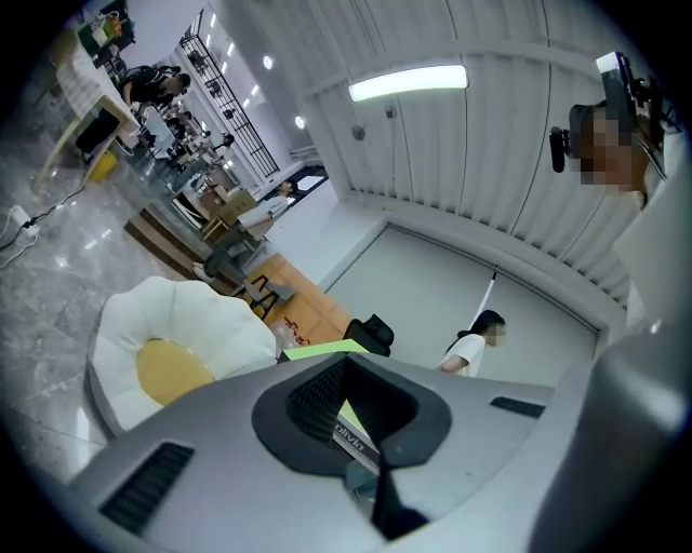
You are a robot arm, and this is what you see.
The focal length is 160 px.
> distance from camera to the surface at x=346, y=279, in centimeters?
217.1 centimeters
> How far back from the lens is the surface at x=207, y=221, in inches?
83.1 inches
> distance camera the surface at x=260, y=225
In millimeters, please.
1715 millimeters
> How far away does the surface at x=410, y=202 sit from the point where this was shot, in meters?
2.212 meters
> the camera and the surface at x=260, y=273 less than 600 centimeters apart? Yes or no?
yes
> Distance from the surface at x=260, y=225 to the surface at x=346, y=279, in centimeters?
126.3 centimeters
